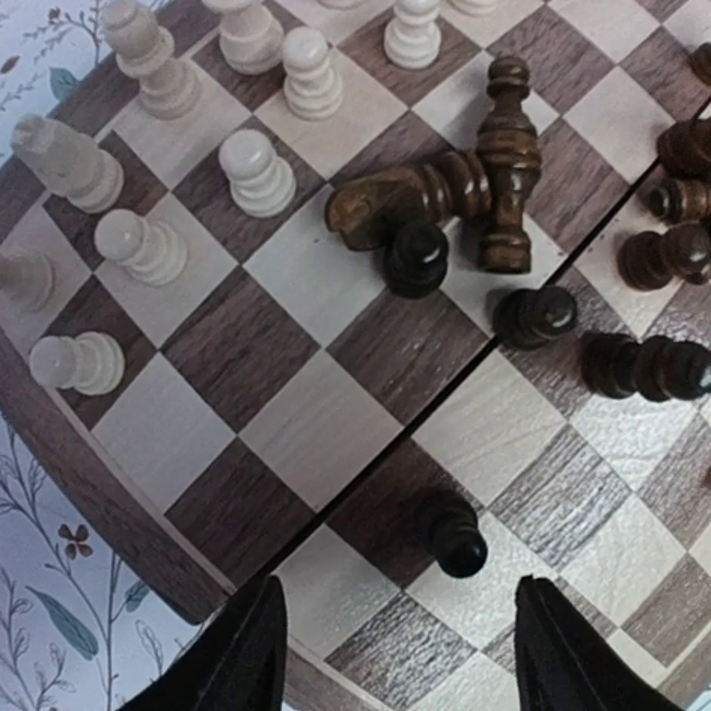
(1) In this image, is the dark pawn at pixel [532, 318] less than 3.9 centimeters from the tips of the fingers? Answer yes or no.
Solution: No
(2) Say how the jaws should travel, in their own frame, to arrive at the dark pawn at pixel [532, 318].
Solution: 2.7 centimeters right, then 4.7 centimeters up, then 3.3 centimeters forward
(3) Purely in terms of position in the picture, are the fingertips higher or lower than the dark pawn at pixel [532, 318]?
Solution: Lower
